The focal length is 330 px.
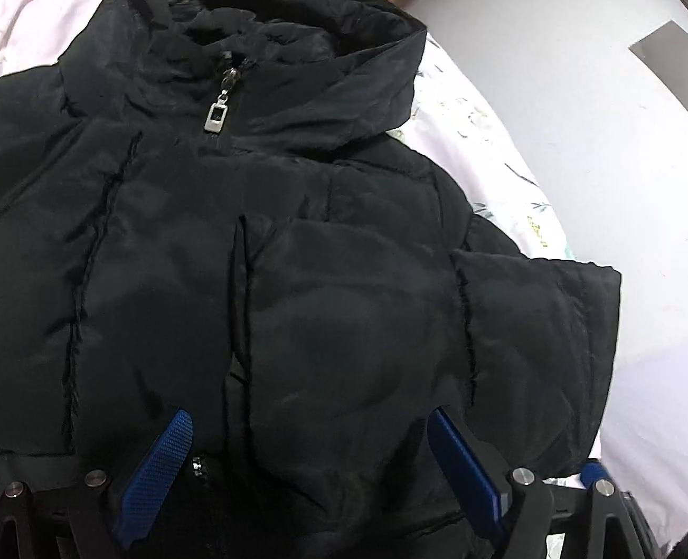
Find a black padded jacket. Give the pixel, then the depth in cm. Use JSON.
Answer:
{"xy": [188, 275], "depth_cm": 11.0}

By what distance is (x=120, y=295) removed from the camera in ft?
0.305

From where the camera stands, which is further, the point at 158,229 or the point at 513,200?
the point at 513,200

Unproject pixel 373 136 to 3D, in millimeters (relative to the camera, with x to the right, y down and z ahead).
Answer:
(25, -114, 242)

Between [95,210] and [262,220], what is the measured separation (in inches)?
2.72

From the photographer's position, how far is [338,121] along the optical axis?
206 mm

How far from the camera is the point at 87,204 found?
94mm

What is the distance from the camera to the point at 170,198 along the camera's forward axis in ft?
0.379

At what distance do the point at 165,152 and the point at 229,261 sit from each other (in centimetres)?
6.1

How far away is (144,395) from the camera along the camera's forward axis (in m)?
0.089

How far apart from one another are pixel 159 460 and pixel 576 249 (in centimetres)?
126.4

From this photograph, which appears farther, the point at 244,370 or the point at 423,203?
the point at 423,203

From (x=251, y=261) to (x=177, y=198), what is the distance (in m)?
0.042

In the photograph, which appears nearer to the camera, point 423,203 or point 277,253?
point 277,253

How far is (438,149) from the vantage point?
336 mm

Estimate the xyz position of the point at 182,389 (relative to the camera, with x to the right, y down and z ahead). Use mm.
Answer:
(-55, 37, 97)

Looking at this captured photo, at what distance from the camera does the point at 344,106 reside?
208 millimetres

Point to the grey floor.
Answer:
(632, 187)

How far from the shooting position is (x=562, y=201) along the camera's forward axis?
39.52 inches

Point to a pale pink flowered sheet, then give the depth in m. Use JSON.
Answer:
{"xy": [489, 122], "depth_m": 0.453}
